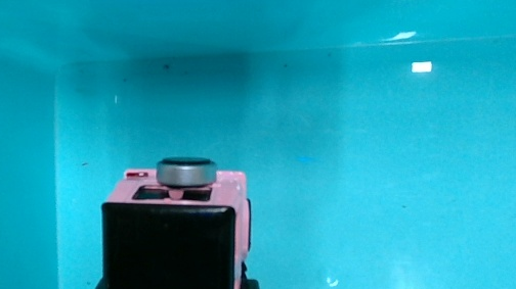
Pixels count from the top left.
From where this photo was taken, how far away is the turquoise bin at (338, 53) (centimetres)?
roughly 18.4 centimetres
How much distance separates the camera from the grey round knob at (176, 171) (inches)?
roughly 5.4 inches
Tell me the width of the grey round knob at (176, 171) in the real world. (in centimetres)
roughly 1.1 centimetres
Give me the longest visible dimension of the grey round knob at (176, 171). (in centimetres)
roughly 2.1 centimetres
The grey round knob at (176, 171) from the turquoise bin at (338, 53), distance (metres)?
roughly 0.100 metres
